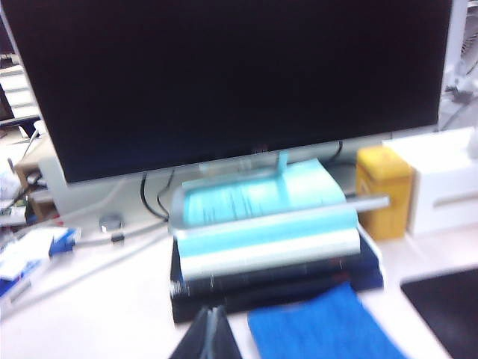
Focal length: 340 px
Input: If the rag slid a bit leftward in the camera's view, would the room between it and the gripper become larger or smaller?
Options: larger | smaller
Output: smaller
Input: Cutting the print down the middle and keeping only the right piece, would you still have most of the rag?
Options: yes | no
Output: yes
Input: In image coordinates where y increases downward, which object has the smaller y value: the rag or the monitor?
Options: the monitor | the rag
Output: the monitor
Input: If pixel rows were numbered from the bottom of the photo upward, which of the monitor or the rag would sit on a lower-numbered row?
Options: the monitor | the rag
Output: the rag
